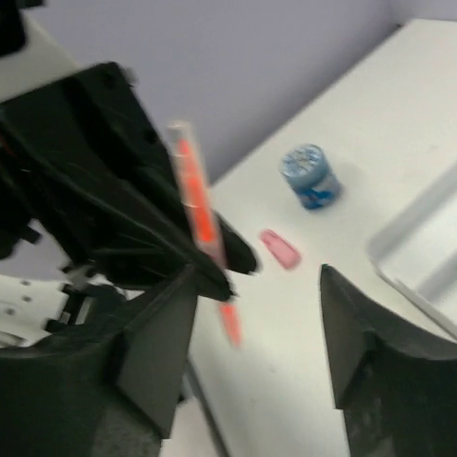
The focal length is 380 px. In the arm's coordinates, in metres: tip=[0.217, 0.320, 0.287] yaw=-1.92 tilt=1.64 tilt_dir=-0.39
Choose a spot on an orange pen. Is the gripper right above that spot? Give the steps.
Orange pen: pixel (190, 175)
Spot straight below the gripper: (412, 442)
Gap right in the image ≈ -0.003 m
Gap up in the image ≈ 0.015 m
Image right, in the arm's axes = (cos(yaw), sin(yaw)) = (cos(-1.92), sin(-1.92)) = (-0.342, -0.940)
Image up, in the arm's axes = (-sin(yaw), cos(yaw)) = (0.940, -0.342)
Move = gap right × image right + gap up × image up = -0.003 × (-0.342, -0.940) + 0.015 × (0.940, -0.342) = (0.015, -0.002) m
Goal = tip + move = (0.217, 0.320) + (0.015, -0.002) = (0.232, 0.318) m
Distance to move = √(0.015² + (-0.002)²) = 0.015 m
Lined up (within 0.02 m)? 0.015 < 0.02, so yes
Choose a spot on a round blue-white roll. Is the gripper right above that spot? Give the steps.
Round blue-white roll: pixel (307, 171)
Spot straight below the gripper: (412, 442)
Gap right in the image ≈ -0.043 m
Gap up in the image ≈ 0.310 m
Image right, in the arm's axes = (cos(yaw), sin(yaw)) = (cos(-1.92), sin(-1.92)) = (-0.342, -0.940)
Image up, in the arm's axes = (-sin(yaw), cos(yaw)) = (0.940, -0.342)
Move = gap right × image right + gap up × image up = -0.043 × (-0.342, -0.940) + 0.310 × (0.940, -0.342) = (0.306, -0.066) m
Goal = tip + move = (0.217, 0.320) + (0.306, -0.066) = (0.523, 0.254) m
Distance to move = √(0.306² + (-0.066)²) = 0.313 m
Lined up (within 0.02 m)? 0.313 ≥ 0.02, so no
